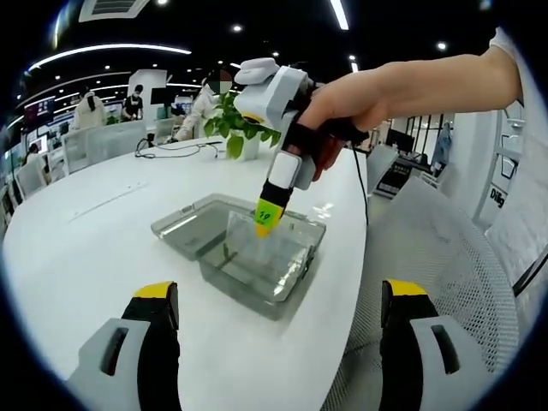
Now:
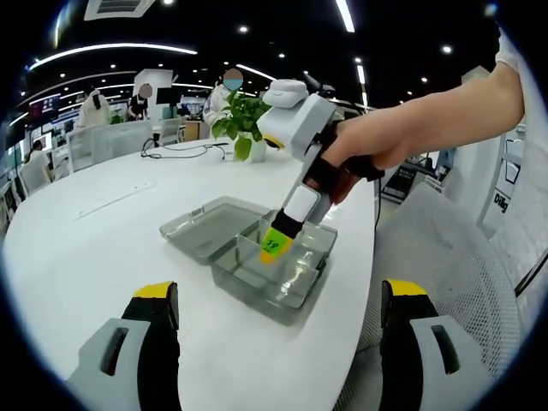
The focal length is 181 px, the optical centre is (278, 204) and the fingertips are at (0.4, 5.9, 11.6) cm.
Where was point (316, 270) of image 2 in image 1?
[303, 263]
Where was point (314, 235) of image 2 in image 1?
[304, 230]
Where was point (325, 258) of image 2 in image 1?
[313, 251]
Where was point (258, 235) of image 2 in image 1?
[246, 229]
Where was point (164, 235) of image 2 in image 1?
[156, 233]
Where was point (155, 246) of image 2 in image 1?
[147, 243]
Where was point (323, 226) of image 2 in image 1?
[312, 222]
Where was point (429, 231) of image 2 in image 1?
[424, 226]
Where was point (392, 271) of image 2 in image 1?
[386, 268]
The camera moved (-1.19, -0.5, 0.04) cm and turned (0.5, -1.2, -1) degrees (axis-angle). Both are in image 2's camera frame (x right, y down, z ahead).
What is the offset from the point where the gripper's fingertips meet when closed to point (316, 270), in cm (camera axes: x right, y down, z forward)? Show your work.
Match in image 1: (303, 263)
Lens distortion: too large to triangulate
Estimated depth ~ 18.4 cm
Right of the camera ~ 4.1 cm
Down from the camera ~ 7.1 cm
From the fingertips = (right, down, depth) - fingertips = (4.1, 7.1, 18.4) - (0.4, 5.9, 11.6) = (3.7, 1.2, 6.8) cm
Between the fingers? no
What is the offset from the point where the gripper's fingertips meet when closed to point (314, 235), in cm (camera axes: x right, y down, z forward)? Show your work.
Match in image 1: (304, 230)
Lens distortion: small
Without the rotation = (304, 230) rotated by (-0.5, 1.2, 1) degrees = (307, 232)
Parallax in x = 307 - 314 = -7 px, too small to triangulate
Estimated depth ~ 28.3 cm
Right of the camera ~ 5.9 cm
Down from the camera ~ 4.8 cm
From the fingertips = (right, down, depth) - fingertips = (5.9, 4.8, 28.3) - (0.4, 5.9, 11.6) = (5.5, -1.1, 16.7) cm
Between the fingers? no
